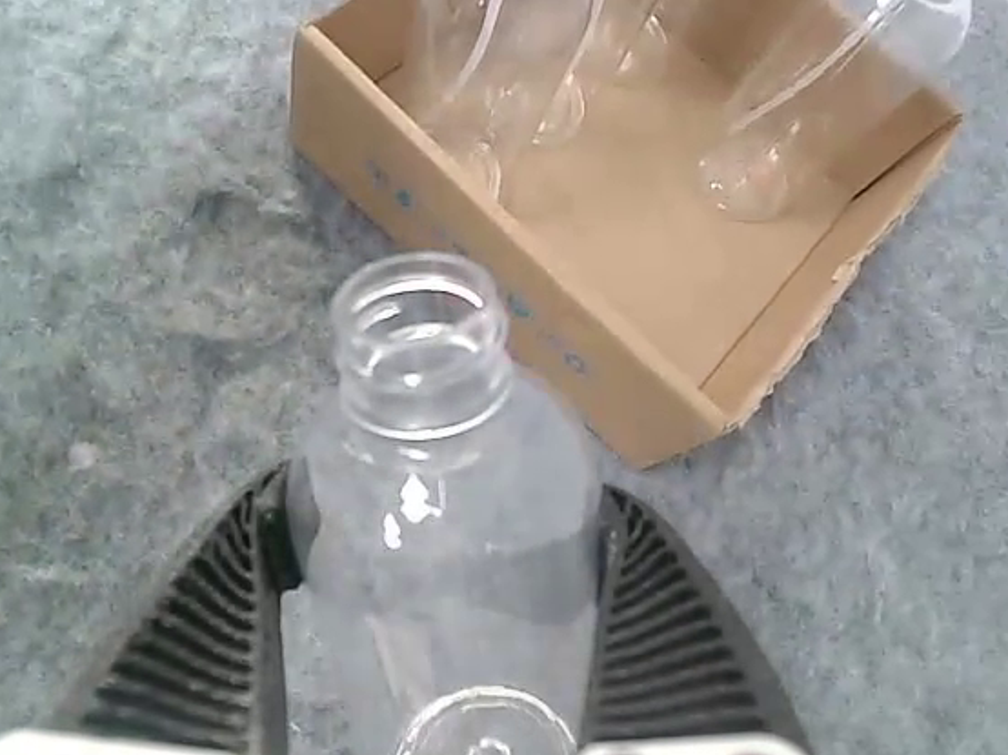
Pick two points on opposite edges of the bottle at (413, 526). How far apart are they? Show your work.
Physical span ≈ 4.5 cm
Endpoints: (292, 526), (597, 526)
Apparent span = 597 − 292 = 305 px
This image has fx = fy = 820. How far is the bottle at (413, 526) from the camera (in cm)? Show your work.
Distance from the camera = focal length × physical span / apparent span = 820 × 4.5 / 305 = 12.1 cm
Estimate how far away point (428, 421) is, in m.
0.11
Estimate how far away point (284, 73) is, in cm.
27.8
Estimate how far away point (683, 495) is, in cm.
25.4
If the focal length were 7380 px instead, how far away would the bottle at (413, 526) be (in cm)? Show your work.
Distance from the camera = focal length × physical span / apparent span = 7380 × 4.5 / 305 = 108.9 cm
